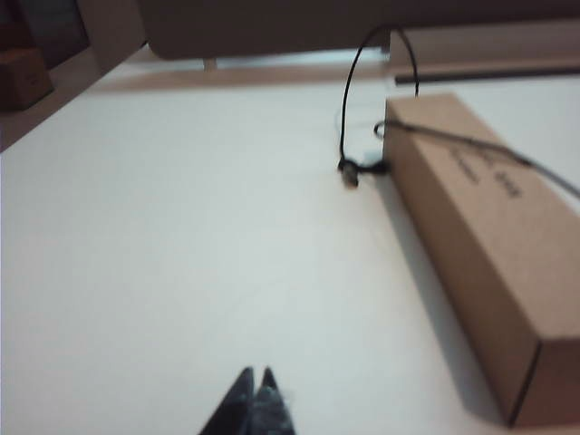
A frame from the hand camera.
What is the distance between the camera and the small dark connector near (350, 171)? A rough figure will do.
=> 41 cm.
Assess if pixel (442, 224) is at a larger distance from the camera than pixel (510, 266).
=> Yes.
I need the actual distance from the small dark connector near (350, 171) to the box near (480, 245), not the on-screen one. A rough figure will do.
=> 20 cm.
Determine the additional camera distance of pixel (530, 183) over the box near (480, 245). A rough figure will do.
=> 4 cm.
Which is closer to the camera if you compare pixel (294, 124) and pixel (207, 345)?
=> Pixel (207, 345).
